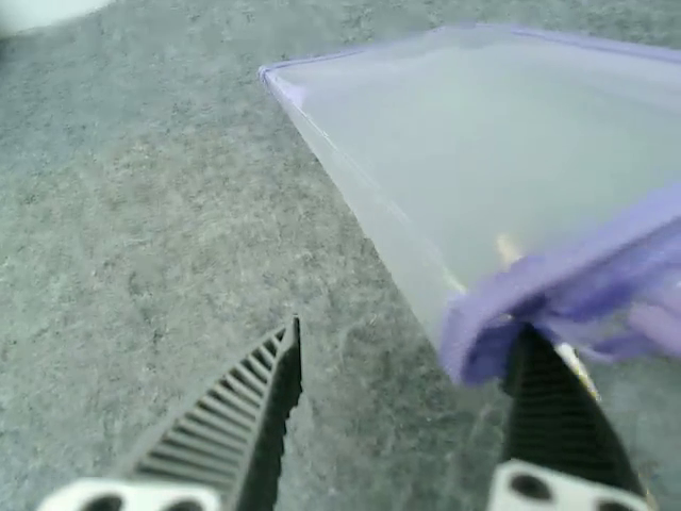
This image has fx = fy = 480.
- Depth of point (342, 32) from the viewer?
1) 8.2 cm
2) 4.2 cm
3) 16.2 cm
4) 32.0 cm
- 4
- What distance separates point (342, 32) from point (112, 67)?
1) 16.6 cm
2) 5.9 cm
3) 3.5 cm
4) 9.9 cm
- 1
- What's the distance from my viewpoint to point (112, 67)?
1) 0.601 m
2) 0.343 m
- 2
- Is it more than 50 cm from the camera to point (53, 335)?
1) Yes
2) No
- 2
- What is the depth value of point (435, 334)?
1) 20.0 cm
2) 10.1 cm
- 1
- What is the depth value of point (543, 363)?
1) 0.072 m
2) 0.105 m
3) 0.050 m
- 2
